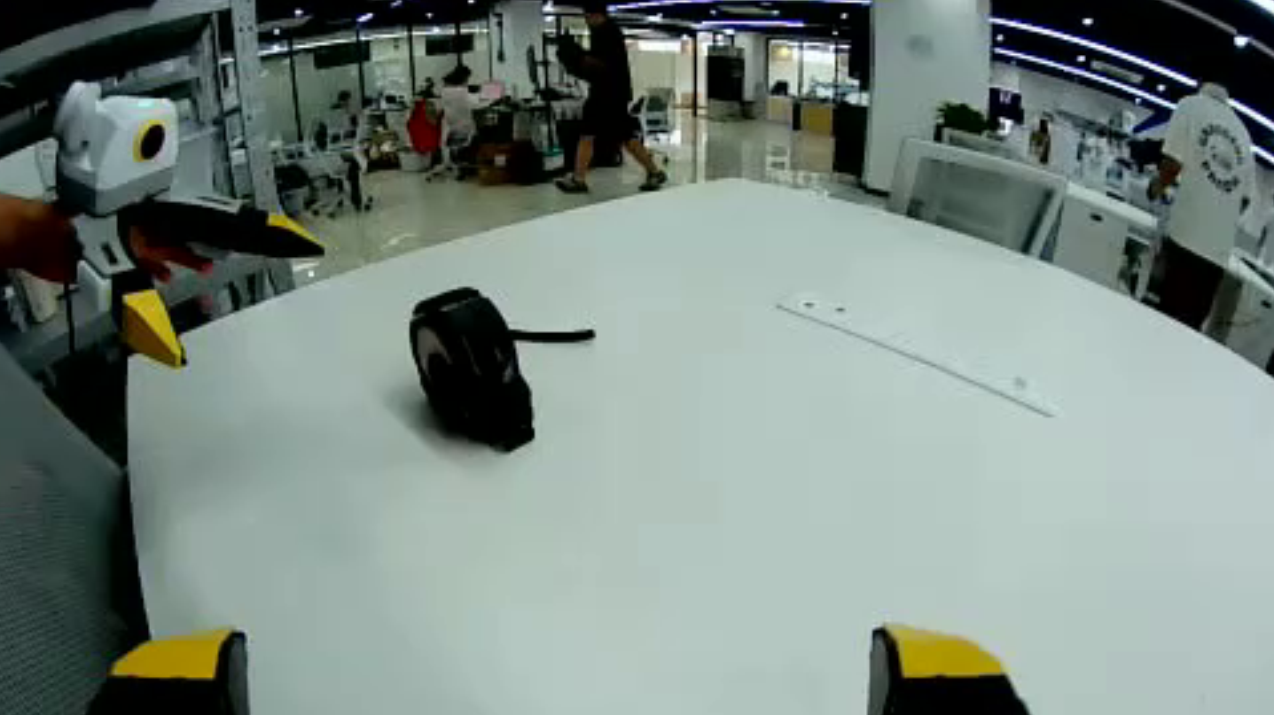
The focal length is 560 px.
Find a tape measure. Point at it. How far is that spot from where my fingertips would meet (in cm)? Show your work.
Where the fingertips would meet: at (581, 630), depth ≈ 12.5 cm
Tape measure: at (474, 365), depth ≈ 33.5 cm
Forward = object depth - fingertip depth = 33.5 - 12.5 = 21.0 cm
Right of the fingertips ≈ -5.8 cm
Down from the fingertips ≈ -6.6 cm
Total distance = √(forward² + right² + down²) = √(21.0² + (-5.8)² + (-6.6)²) = 22.8 cm
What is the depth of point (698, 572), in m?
0.259
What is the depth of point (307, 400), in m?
0.410
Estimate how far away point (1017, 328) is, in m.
0.481
